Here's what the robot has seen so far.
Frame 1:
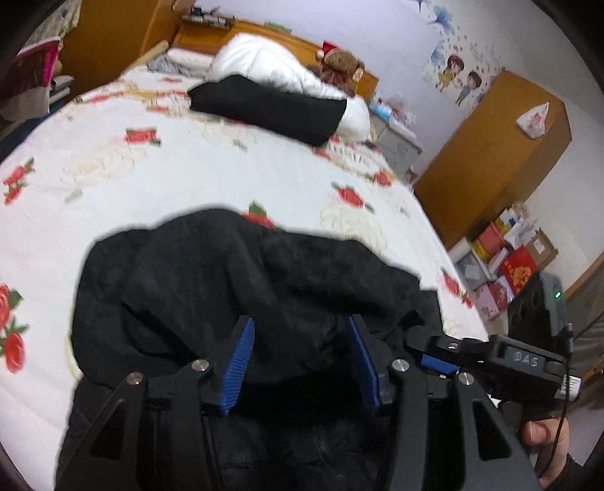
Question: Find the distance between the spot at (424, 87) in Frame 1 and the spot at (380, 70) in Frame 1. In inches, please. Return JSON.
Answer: {"value_in": 17.2}

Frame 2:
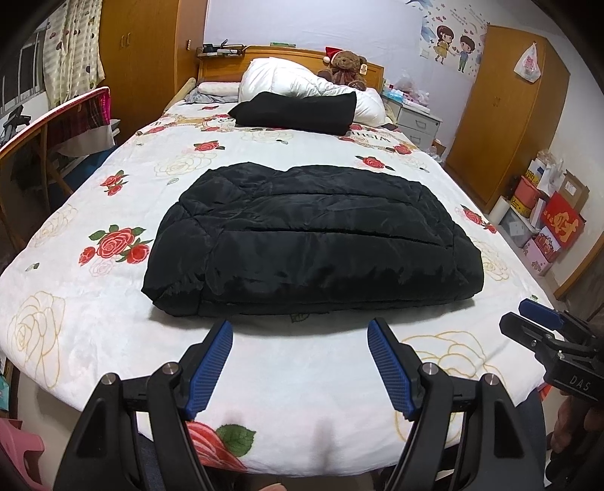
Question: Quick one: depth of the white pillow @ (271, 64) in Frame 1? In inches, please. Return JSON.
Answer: {"value_in": 29.6}

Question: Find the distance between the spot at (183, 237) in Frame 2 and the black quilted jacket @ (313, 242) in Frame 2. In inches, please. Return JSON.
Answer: {"value_in": 5.7}

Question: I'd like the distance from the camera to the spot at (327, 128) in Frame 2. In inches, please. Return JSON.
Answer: {"value_in": 35.5}

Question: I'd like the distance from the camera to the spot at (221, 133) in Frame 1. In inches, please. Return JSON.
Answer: {"value_in": 21.7}

